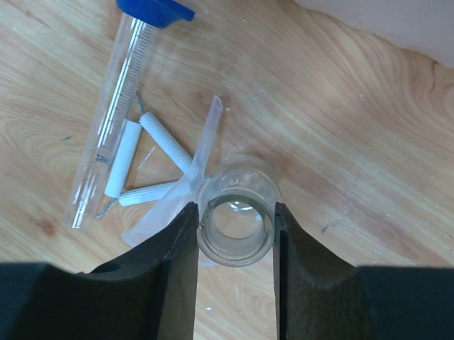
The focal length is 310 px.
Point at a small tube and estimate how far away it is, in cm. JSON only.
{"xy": [130, 136], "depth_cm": 21.0}
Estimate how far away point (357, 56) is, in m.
0.189
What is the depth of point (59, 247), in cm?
24.4
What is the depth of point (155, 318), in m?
0.070
